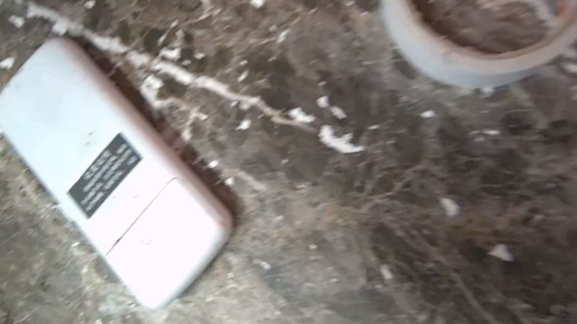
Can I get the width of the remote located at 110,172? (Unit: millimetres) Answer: 57 millimetres.
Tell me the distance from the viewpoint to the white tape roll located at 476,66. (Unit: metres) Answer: 0.167 metres.
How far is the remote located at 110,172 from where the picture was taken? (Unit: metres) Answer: 0.191 metres.
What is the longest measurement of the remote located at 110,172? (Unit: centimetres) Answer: 13.3 centimetres.
